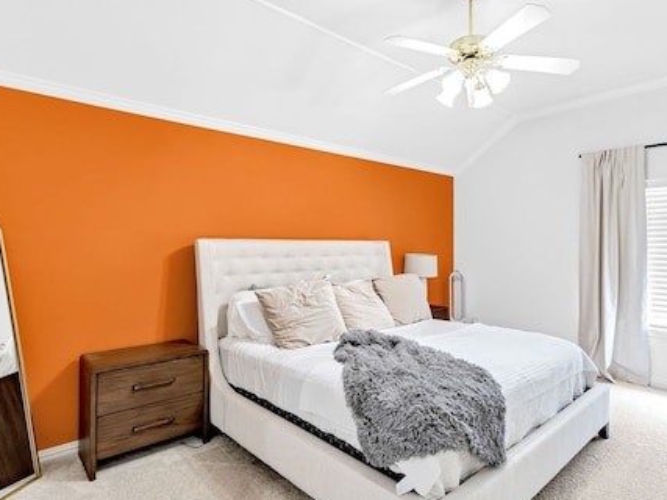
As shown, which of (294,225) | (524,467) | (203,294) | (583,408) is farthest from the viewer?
(294,225)

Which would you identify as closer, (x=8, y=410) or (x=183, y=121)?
(x=8, y=410)

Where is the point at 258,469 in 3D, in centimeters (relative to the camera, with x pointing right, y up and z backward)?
(-43, -129, -250)

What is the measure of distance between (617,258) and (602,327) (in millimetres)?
679

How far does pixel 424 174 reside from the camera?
4.96 metres

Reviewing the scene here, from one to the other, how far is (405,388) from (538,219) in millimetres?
3444

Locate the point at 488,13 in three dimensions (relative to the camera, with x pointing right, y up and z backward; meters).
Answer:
(0.98, 1.50, -2.53)

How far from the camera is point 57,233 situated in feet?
8.73

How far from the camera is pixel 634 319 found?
12.1 feet

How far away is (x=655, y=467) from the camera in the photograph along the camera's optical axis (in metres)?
2.34

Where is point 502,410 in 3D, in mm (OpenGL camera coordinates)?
(752, -707, -1802)

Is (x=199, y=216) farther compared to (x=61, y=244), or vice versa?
(x=199, y=216)

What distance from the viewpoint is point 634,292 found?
369cm

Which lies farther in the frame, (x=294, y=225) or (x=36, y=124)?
(x=294, y=225)

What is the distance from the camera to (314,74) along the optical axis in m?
3.16

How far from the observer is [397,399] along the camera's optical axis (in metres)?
1.69

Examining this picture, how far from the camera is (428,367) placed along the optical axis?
2049 millimetres

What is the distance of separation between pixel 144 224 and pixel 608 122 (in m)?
4.25

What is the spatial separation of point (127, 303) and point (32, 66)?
1534mm

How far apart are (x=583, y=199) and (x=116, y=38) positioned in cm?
417

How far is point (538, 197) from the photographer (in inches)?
175

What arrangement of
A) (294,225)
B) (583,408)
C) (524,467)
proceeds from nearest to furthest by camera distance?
(524,467) < (583,408) < (294,225)

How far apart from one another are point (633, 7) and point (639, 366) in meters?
3.03
